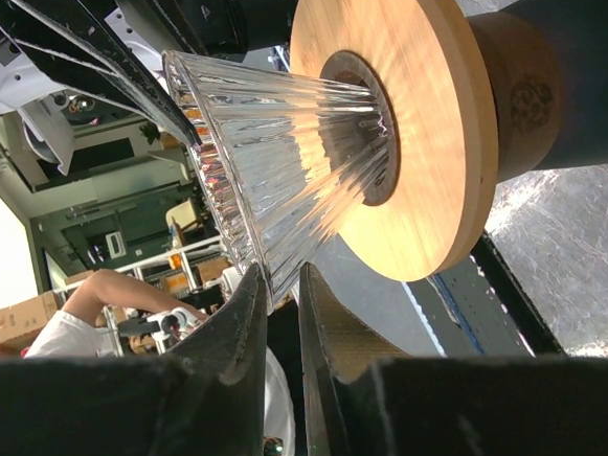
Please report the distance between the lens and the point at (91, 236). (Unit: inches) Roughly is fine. It's about 196 inches away.
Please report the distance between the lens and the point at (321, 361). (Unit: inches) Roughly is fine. It's about 3 inches away.
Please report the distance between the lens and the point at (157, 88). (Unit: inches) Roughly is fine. It's about 7 inches away.
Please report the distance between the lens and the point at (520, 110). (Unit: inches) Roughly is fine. It's about 6 inches away.
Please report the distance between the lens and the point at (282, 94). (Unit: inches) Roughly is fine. It's about 5 inches away.
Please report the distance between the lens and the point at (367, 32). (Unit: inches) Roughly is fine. It's about 6 inches away.
